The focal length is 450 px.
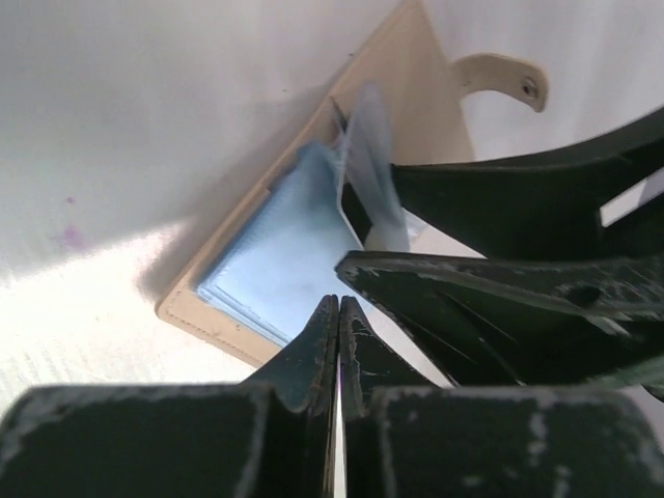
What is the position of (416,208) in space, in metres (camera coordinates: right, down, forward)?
(0.039, -0.019, 0.203)

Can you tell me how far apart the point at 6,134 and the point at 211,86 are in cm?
5.7

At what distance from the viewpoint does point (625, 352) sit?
4.92 inches

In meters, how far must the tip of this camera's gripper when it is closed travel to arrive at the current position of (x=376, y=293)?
0.018

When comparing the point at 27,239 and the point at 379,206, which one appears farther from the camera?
the point at 379,206

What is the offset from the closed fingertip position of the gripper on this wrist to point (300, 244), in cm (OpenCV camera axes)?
(-1.5, -2.0, 3.7)

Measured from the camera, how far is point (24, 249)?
127 mm

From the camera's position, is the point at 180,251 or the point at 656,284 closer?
the point at 656,284

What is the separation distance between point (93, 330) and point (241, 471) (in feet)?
0.461

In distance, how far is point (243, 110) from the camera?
153 mm

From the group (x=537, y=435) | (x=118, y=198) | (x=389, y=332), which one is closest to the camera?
(x=537, y=435)

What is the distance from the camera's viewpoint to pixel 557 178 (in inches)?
6.74

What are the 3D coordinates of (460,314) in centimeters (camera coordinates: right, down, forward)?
(4.4, 2.2, 15.1)

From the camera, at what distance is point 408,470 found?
3.0 cm

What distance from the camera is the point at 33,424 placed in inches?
1.28

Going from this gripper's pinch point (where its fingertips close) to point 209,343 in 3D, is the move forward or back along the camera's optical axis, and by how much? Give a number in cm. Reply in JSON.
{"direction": "forward", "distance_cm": 3.4}

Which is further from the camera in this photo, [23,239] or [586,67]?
[586,67]

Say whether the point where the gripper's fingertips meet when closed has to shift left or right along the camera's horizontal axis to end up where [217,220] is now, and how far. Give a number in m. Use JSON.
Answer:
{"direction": "left", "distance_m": 0.044}

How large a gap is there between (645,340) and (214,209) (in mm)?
141

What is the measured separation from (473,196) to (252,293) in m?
0.101

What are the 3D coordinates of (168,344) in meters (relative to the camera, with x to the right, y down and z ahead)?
(-0.062, 0.037, 0.171)

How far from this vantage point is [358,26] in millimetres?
169

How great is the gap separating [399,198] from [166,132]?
0.105 metres

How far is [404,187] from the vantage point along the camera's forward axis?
7.81 inches

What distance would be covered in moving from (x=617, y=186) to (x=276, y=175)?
0.428 ft

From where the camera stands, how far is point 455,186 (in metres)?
0.190

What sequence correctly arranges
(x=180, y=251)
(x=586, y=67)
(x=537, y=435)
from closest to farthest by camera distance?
(x=537, y=435) < (x=180, y=251) < (x=586, y=67)
